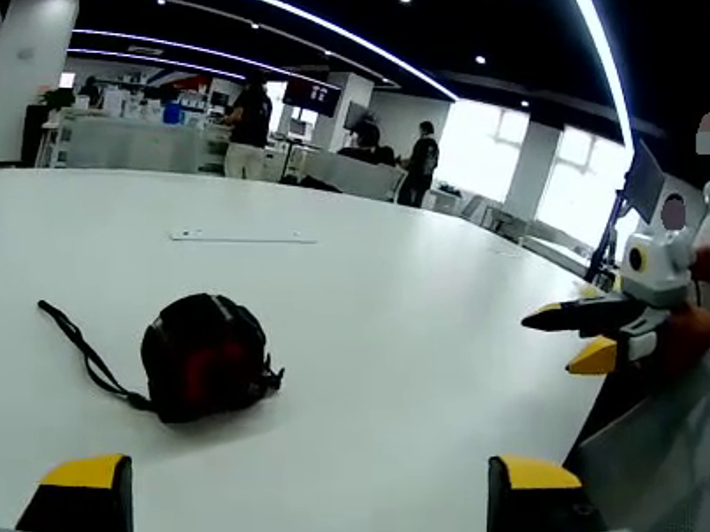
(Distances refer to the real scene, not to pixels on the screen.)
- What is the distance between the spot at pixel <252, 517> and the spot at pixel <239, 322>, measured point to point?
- 12.4 cm
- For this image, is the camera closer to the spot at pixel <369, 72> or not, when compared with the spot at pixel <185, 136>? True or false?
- False
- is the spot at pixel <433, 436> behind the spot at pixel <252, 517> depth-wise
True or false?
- True
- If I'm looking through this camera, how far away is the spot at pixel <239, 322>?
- 22.8 cm
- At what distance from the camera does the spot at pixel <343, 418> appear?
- 28.4 cm
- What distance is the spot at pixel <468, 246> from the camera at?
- 127.2 cm
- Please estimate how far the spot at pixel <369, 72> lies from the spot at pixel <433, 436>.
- 752.8 cm
